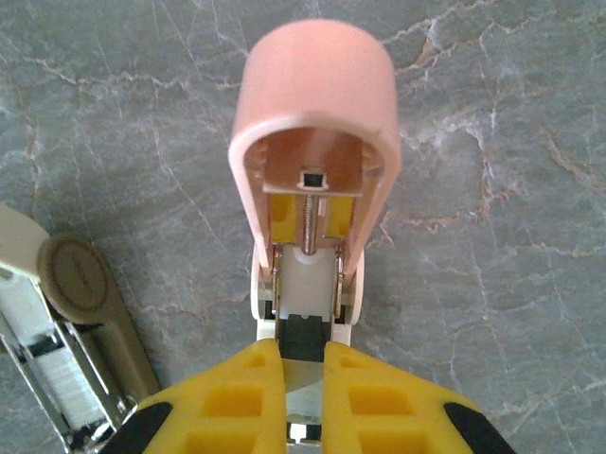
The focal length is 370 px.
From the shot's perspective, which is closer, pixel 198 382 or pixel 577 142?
pixel 198 382

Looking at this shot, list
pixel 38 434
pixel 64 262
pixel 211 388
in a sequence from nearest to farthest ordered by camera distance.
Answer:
pixel 211 388 < pixel 64 262 < pixel 38 434

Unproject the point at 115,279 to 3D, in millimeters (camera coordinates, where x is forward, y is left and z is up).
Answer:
(114, 60, -17)

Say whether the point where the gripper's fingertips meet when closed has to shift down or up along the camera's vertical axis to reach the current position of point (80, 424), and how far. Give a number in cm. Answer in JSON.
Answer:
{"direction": "down", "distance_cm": 2.0}

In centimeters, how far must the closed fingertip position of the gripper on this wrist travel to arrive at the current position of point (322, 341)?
0.7

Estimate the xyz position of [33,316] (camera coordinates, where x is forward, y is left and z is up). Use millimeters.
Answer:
(95, 71, -24)

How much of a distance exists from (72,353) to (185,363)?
0.032 m

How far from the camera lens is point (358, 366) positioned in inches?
3.10

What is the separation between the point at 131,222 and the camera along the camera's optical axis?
11.3cm

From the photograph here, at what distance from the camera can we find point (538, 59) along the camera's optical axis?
4.27 inches

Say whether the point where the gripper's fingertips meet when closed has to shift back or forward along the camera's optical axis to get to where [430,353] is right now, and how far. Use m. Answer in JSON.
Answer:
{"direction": "forward", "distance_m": 0.022}

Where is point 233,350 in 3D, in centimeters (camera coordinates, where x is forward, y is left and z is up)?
(11.6, 2.3, -4.0)

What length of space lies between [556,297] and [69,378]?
0.144 meters

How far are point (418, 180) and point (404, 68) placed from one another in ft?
0.109

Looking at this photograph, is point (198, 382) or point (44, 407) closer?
point (198, 382)

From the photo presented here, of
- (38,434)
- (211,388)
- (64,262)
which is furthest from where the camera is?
(38,434)

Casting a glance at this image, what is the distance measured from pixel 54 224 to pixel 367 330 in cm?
10.2

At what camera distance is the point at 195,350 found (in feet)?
0.381

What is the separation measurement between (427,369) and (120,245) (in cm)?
10.3

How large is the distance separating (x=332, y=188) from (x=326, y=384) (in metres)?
0.038

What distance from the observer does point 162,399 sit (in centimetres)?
6.5

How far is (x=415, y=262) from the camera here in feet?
0.372

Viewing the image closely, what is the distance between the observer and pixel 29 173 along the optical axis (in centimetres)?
11.2

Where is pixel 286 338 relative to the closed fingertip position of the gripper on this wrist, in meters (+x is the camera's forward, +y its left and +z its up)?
(0.005, 0.006, 0.005)

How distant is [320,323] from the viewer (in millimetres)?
98

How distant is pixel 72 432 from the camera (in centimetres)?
10.2

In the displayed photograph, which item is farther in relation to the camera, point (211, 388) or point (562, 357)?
point (562, 357)
